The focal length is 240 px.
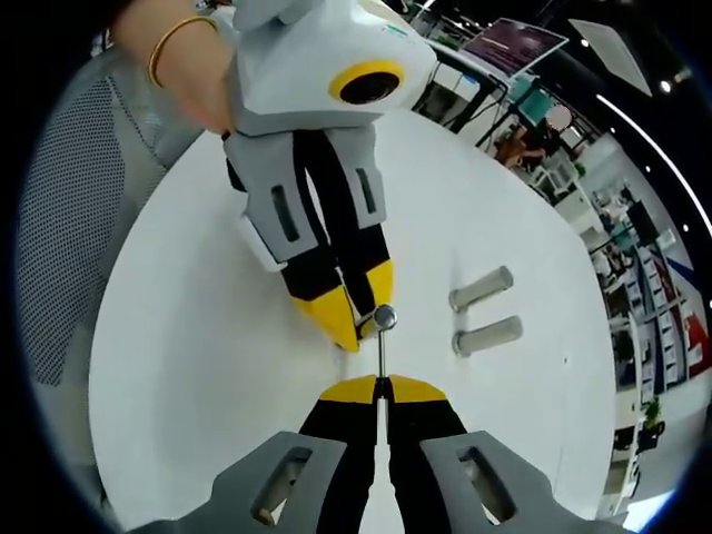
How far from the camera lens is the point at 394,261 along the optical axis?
21.3cm

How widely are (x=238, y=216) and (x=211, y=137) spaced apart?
130mm

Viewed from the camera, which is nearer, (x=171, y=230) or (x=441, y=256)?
(x=171, y=230)

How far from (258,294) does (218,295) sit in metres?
0.030

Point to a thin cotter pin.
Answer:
(381, 354)

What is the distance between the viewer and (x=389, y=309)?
0.114 metres

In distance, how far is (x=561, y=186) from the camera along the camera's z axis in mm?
2408

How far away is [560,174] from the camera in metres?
2.384

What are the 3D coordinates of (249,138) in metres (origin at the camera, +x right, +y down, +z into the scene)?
(-0.051, -0.057, 0.079)

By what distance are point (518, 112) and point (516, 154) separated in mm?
538

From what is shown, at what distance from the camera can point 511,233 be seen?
34.4 centimetres

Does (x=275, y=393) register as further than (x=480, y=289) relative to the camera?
No

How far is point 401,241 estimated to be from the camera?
8.94 inches

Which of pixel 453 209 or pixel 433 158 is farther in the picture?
pixel 433 158

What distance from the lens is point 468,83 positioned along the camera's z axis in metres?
1.297

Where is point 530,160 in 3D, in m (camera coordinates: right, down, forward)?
(1.466, -1.025, 1.630)

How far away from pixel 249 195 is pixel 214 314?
9.5 cm

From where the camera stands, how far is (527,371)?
229 mm
